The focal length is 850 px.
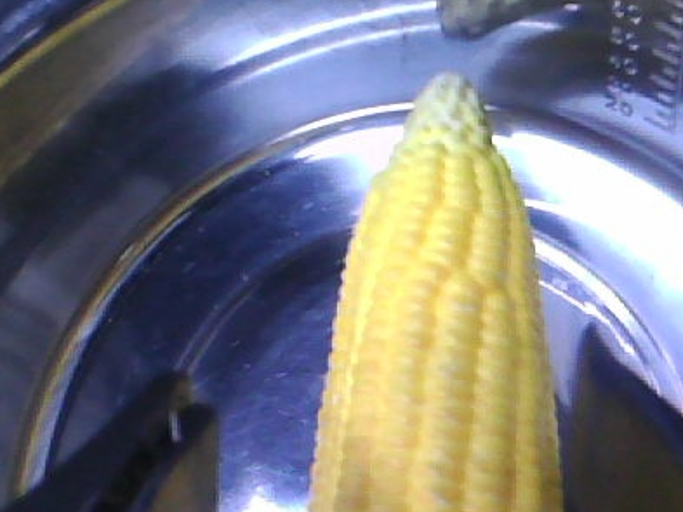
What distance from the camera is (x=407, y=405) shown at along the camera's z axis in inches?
5.26

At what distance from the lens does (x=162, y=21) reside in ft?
0.648

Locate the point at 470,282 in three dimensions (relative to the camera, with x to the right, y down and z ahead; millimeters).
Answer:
(22, 4, 146)

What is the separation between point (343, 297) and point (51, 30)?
0.091 metres

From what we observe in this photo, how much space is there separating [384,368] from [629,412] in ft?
0.161

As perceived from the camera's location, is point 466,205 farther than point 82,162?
No

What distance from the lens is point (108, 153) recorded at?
0.211 metres

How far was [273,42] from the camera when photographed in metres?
0.210

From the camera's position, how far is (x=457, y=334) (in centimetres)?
13.9

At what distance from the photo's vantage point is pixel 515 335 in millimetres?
143

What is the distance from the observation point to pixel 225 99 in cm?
21.8

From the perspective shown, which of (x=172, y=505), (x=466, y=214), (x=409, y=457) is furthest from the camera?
(x=466, y=214)

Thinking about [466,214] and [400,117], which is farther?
[400,117]

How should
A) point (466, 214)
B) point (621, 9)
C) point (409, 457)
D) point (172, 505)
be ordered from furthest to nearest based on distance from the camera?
point (621, 9)
point (466, 214)
point (409, 457)
point (172, 505)

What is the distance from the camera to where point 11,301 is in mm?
208

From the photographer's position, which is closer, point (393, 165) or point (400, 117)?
point (393, 165)

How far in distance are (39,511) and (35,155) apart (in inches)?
5.19

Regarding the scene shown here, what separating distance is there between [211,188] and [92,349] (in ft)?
0.168

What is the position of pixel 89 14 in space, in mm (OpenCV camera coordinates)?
(-56, -54, 190)

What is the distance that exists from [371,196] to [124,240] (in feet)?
0.262

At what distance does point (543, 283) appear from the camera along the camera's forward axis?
227mm

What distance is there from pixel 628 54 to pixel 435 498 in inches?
4.51

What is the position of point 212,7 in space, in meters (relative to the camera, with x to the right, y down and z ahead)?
(-0.030, -0.058, 0.199)
